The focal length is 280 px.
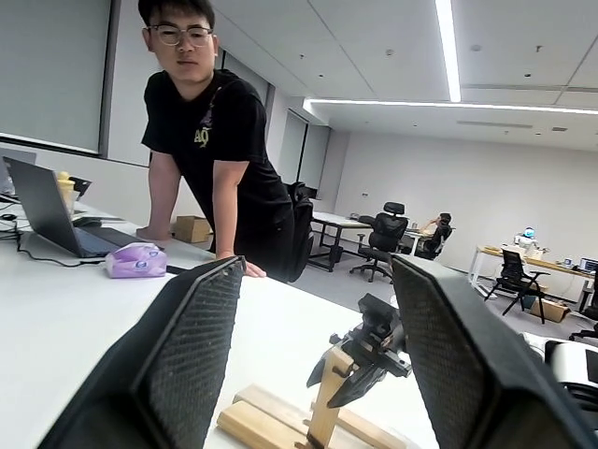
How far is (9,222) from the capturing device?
36.11 inches

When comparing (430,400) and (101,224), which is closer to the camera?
(430,400)

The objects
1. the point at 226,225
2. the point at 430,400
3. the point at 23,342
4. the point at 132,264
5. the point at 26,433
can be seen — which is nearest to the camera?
the point at 430,400

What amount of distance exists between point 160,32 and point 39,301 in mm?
714

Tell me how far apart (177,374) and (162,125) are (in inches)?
42.86

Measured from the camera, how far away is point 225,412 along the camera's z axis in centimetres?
32.9

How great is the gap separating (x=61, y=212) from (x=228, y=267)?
34.91 inches

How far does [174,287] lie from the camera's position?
2.76 inches

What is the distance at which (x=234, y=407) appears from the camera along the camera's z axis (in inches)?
13.43

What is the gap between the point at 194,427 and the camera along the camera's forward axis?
6.8 cm

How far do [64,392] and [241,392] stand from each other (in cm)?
21.3

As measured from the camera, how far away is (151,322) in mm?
60

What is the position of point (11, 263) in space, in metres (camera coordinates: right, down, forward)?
(-0.689, 0.045, 0.651)

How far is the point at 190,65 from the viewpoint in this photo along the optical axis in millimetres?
799

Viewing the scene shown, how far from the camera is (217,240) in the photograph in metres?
0.935

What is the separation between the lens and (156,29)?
75.2 cm

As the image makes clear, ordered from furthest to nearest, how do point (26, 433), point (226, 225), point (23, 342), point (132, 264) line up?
point (226, 225)
point (132, 264)
point (23, 342)
point (26, 433)

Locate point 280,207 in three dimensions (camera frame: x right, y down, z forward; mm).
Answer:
(-111, -142, 1101)

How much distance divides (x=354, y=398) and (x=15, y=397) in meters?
0.386

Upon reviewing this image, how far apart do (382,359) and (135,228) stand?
1.159 metres

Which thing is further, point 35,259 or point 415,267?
point 35,259

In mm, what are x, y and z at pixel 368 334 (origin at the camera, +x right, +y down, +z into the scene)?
(61, 93, 291)

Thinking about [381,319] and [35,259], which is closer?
[381,319]
